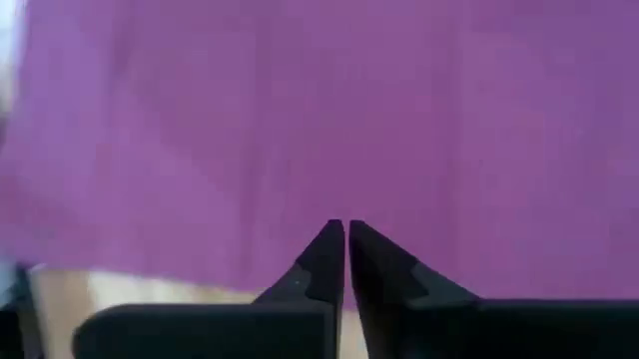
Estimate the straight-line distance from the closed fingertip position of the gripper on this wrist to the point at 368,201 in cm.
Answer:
7.3

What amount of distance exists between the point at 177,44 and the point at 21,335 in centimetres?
22.7

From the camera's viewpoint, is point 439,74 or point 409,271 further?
point 439,74

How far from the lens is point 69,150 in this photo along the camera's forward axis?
0.252 meters

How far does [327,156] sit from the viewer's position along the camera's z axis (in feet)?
0.624

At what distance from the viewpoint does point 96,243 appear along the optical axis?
0.762 ft

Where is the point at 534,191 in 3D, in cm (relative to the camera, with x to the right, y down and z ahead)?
(10.6, 0.6, 15.7)

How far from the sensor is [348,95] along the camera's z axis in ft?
0.625

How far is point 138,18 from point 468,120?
25.0 centimetres

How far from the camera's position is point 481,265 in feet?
0.523

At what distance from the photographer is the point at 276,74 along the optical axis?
0.679 ft

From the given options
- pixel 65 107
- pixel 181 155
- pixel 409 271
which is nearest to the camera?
pixel 409 271

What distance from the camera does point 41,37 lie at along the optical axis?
0.278 metres

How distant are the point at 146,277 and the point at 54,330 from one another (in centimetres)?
8.8

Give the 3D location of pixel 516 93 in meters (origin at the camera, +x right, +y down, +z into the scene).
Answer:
(0.102, -0.045, 0.165)

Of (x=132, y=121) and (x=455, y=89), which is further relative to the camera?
(x=132, y=121)

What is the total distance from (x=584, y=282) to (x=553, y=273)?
0.012 metres

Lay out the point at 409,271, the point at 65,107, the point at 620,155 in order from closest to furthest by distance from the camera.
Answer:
the point at 409,271 < the point at 620,155 < the point at 65,107

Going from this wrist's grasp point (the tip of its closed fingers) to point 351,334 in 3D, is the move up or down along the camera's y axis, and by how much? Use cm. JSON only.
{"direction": "down", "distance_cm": 6.4}

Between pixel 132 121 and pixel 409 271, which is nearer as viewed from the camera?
pixel 409 271

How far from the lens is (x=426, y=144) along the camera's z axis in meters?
0.175

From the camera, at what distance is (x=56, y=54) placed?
270mm

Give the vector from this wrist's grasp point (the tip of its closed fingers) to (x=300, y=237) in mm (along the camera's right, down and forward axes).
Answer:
(-21, 15, 80)

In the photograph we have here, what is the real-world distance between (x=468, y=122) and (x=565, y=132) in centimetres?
4.4

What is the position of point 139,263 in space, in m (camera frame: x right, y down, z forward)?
(-0.121, 0.057, 0.219)

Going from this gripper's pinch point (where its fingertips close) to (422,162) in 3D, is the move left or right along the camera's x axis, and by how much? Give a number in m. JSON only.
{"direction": "right", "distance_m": 0.046}

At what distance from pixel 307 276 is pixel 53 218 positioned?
0.271 m
